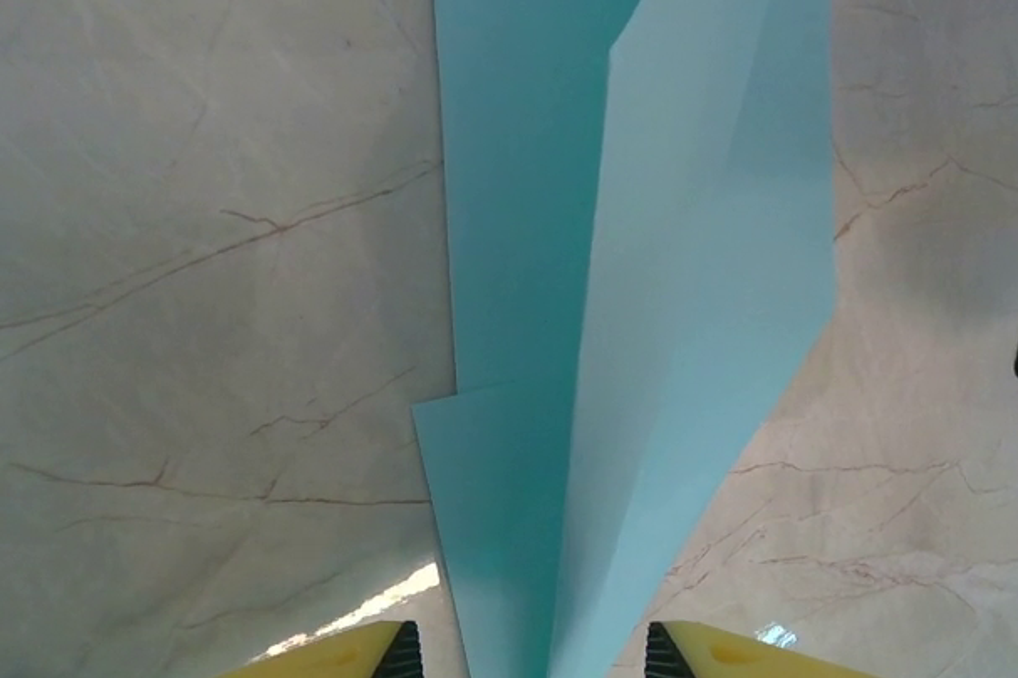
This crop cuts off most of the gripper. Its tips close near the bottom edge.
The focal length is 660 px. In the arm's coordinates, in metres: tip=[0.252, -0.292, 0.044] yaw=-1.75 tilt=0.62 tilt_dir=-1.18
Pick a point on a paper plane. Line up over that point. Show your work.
Paper plane: at (621, 336)
Where the gripper would land: (450, 587)
Gap right in the image ≈ 0.035 m
Gap up in the image ≈ 0.043 m
Image right, in the arm's axes = (cos(yaw), sin(yaw)) = (cos(-1.75), sin(-1.75)) = (-0.178, -0.984)
Image up, in the arm's axes = (-sin(yaw), cos(yaw)) = (0.984, -0.178)
Move = gap right · image right + gap up · image up = 0.035 · (-0.178, -0.984) + 0.043 · (0.984, -0.178) = (0.036, -0.042) m
Target = tip + move = (0.252, -0.292) + (0.036, -0.042) = (0.288, -0.334) m
Length of the move = √(0.036² + (-0.042)²) = 0.055 m
Lined up to begin with (within 0.02 m)? 0.055 ≥ 0.02, so no
